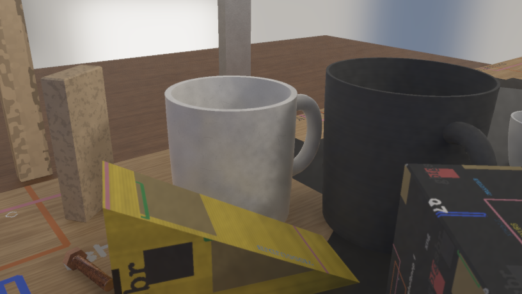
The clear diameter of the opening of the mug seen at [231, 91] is 2.6 inches.
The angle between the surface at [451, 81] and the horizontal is 89°.
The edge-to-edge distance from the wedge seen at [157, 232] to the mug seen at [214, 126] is 0.3 inches.
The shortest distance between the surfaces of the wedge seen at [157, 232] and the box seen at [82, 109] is 2.2 inches.
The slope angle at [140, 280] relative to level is 90°.
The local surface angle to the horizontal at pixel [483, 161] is 62°.
